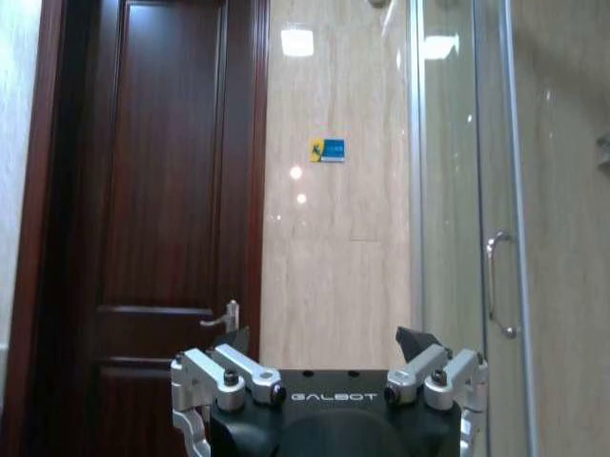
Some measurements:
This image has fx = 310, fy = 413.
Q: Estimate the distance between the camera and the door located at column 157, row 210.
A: 113 centimeters
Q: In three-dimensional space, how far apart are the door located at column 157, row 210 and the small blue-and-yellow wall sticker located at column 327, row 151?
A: 64 centimeters
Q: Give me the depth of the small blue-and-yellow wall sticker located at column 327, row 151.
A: 107 centimeters
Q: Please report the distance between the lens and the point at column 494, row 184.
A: 63 centimeters
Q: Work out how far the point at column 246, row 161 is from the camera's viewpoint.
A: 115 centimeters
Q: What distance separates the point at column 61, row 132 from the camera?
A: 108 centimeters
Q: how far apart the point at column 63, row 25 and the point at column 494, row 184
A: 142 centimeters
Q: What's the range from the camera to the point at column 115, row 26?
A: 121 centimeters
